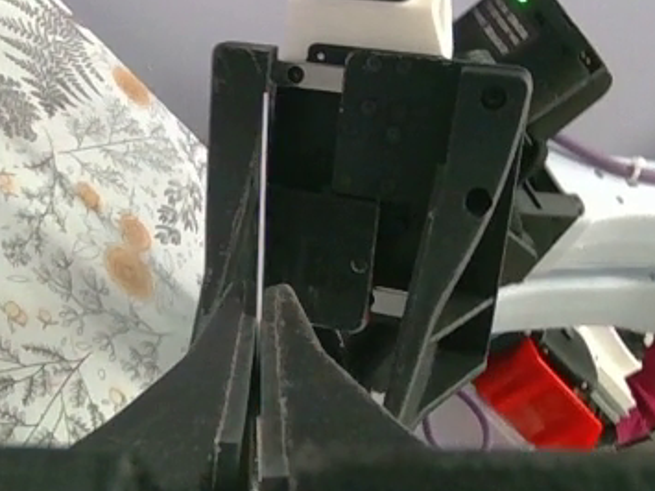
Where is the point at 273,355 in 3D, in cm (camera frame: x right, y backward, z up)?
(-0.7, -10.5, -1.4)

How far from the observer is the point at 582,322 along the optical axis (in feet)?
1.69

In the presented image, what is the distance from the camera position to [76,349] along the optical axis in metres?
0.40

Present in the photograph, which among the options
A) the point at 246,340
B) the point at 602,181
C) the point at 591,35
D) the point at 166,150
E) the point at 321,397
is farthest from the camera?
the point at 591,35

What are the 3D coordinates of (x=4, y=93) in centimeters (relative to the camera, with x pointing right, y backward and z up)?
(-20.3, -47.9, 9.5)

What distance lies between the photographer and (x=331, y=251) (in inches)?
11.00

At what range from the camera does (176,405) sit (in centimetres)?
8.8

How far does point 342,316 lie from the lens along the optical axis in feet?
0.92

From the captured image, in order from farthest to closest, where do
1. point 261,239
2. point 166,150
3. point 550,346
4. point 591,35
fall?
point 550,346 > point 591,35 > point 166,150 > point 261,239

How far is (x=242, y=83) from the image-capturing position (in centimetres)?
25.8

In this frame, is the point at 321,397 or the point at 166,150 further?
the point at 166,150

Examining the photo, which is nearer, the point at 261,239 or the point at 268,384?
the point at 268,384

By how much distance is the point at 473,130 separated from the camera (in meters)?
0.24

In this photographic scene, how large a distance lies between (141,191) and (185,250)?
0.170ft

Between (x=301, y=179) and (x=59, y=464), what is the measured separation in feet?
0.81

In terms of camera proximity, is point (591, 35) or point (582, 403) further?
point (582, 403)

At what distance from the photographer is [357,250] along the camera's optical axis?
278mm

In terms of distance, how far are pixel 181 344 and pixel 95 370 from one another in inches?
3.31

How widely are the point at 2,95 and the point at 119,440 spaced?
451 millimetres

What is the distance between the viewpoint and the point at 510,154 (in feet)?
0.80

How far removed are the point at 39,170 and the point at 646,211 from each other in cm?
34.8

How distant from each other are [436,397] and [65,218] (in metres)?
0.28

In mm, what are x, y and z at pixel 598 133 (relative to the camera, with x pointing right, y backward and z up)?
(255, -765, 107)
